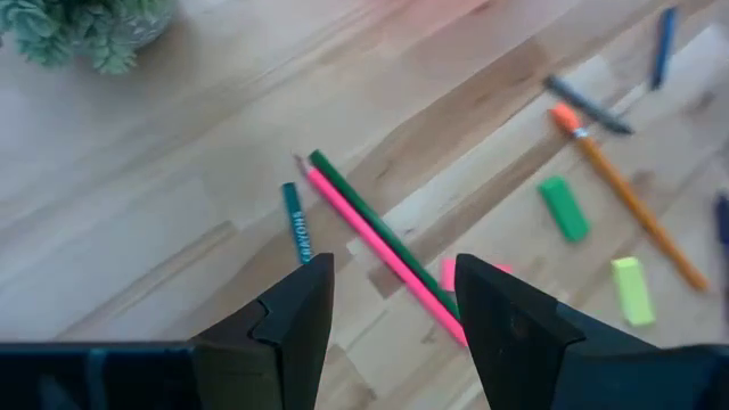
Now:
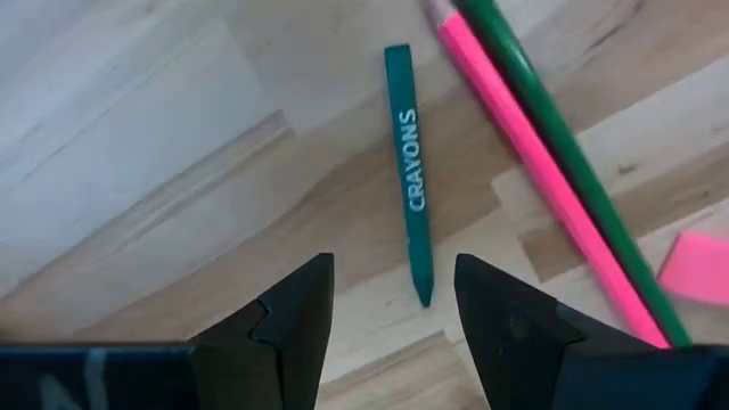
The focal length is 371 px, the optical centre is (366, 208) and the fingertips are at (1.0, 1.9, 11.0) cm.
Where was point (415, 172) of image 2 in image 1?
[304, 241]
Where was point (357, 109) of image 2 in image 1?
[269, 215]
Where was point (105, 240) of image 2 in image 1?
[103, 314]
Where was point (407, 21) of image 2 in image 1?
[291, 172]
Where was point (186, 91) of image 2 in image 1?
[173, 213]
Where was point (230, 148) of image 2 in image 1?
[199, 242]
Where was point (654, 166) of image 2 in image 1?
[420, 228]
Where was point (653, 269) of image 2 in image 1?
[438, 282]
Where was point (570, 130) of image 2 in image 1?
[378, 215]
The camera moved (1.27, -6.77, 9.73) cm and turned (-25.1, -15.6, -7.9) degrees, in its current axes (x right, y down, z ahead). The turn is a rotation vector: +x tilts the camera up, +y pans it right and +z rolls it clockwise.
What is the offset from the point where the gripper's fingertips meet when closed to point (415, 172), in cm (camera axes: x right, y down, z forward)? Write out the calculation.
Same point in image 1: (304, 241)
Lens distortion: small
Corrected for the turn = (304, 241) rotated by (25.1, 15.6, 7.9) degrees = (414, 70)
Shift in y = 70 - 172 = -102 px
Pixels from centre = 70 - 208 = -138 px
Depth = (focal length * move down - pixels from centre * move ahead) / shift = (371 * (-6.77) - (-138) * 9.73) / (-102) = (-2511.67 - (-1342.74)) / (-102) = -1168.93 / (-102) = 11.5 cm
Right of the camera = (x - centre x) * depth / focal length = (415 - 366) * 11.5 / 371 = 1.5 cm
Down from the camera = (y - centre y) * depth / focal length = (172 - 208) * 11.5 / 371 = -1.1 cm
Offset = (right, down, depth) - fingertips = (1.5, -1.1, 11.5) - (1.0, 1.9, 11.0) = (0.5, -3.0, 0.5) cm
If I closed now, would that point be between the fingertips? no
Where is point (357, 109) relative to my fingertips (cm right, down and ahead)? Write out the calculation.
Same point in image 1: (269, 215)
Lens distortion: small
Corrected for the turn = (269, 215) rotated by (25.1, 15.6, 7.9) degrees = (381, 37)
Shift in y = 37 - 109 = -72 px
Pixels from centre = 37 - 208 = -171 px
Depth = (focal length * move down - pixels from centre * move ahead) / shift = (371 * (-6.77) - (-171) * 9.73) / (-72) = (-2511.67 - (-1663.83)) / (-72) = -847.84 / (-72) = 11.8 cm
Right of the camera = (x - centre x) * depth / focal length = (357 - 366) * 11.8 / 371 = -0.3 cm
Down from the camera = (y - centre y) * depth / focal length = (109 - 208) * 11.8 / 371 = -3.1 cm
Offset = (right, down, depth) - fingertips = (-0.3, -3.1, 11.8) - (1.0, 1.9, 11.0) = (-1.3, -5.0, 0.8) cm
If I closed now, would that point be between the fingertips? no
